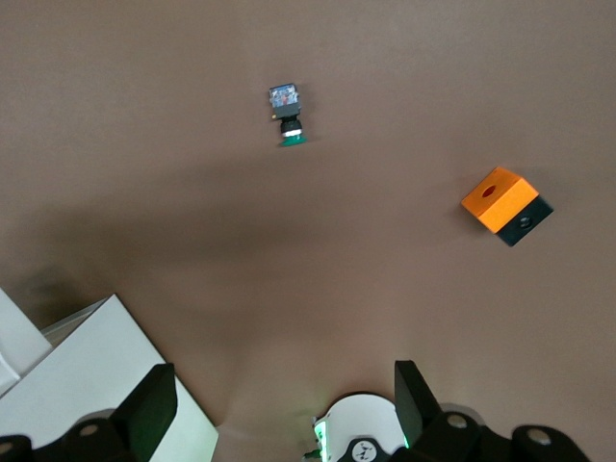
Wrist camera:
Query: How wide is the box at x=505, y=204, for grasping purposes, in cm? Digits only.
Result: 9
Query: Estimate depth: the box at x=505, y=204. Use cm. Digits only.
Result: 47
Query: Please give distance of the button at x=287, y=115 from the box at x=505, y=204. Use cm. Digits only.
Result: 30
